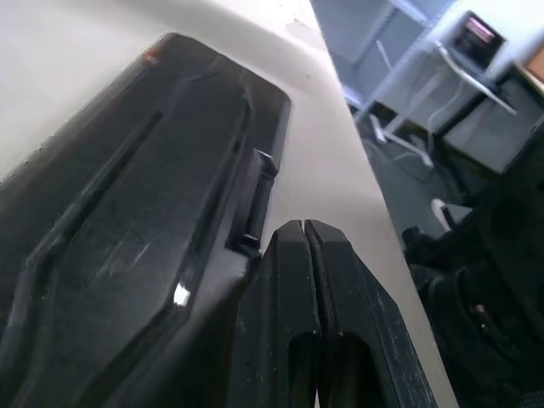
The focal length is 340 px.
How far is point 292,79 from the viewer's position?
269mm

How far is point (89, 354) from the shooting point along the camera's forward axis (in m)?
0.067

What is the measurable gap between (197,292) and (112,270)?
0.068 ft

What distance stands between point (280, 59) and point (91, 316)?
0.858ft

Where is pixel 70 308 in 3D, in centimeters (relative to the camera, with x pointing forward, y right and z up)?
(7.0, -4.2, -2.2)

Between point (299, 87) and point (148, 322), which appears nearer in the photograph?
point (148, 322)

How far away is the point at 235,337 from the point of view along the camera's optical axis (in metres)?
0.058

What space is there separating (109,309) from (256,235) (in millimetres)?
50

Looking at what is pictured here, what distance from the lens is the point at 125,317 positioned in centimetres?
7.3

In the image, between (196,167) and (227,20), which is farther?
(227,20)

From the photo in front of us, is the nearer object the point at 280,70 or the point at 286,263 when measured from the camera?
the point at 286,263

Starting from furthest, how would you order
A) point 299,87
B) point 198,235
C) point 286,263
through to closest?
point 299,87
point 198,235
point 286,263

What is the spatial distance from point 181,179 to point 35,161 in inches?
1.67

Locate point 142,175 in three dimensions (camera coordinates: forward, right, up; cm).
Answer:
(10.0, -3.9, 0.9)

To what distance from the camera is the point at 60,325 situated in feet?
0.222

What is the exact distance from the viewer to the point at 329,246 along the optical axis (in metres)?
0.073

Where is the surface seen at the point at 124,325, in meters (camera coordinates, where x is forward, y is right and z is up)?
(0.072, -0.032, -0.026)

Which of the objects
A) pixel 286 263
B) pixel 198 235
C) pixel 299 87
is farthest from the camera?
pixel 299 87

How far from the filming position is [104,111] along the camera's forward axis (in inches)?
4.56

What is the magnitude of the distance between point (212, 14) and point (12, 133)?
0.700 ft

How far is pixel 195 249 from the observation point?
0.091 meters

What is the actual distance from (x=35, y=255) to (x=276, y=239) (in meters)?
0.053

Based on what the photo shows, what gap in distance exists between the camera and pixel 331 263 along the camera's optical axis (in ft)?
0.226
